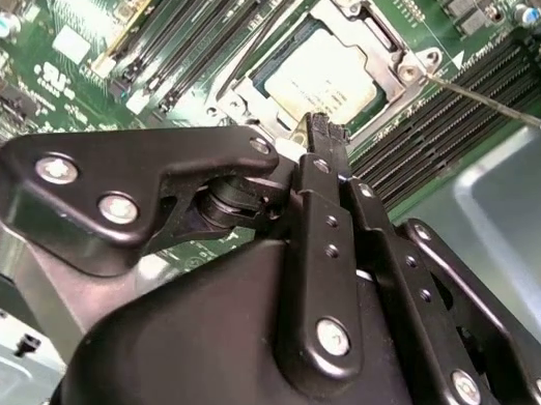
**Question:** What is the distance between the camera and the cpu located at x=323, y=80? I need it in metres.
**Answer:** 0.189

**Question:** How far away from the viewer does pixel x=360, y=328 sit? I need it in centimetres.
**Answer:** 7.2

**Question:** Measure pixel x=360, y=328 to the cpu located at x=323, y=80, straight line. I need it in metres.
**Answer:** 0.141

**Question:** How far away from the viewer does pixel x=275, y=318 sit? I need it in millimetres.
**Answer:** 74

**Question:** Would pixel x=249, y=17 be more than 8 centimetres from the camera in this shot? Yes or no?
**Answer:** yes

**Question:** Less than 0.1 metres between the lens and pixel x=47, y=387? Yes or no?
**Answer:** no

